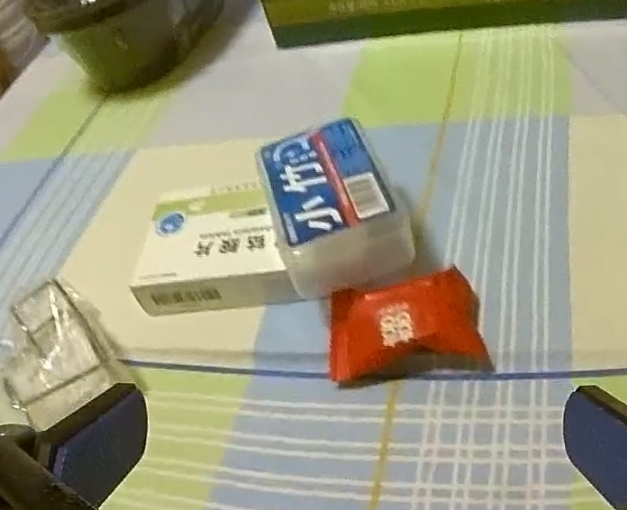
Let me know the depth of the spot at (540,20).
17.5 inches

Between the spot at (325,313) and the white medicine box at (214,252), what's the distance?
2.5 inches

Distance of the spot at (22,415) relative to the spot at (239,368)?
4.9 inches

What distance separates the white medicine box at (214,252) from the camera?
13.2 inches

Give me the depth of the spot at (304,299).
13.1 inches

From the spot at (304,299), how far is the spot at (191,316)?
2.4 inches

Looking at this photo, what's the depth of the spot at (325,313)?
12.7 inches

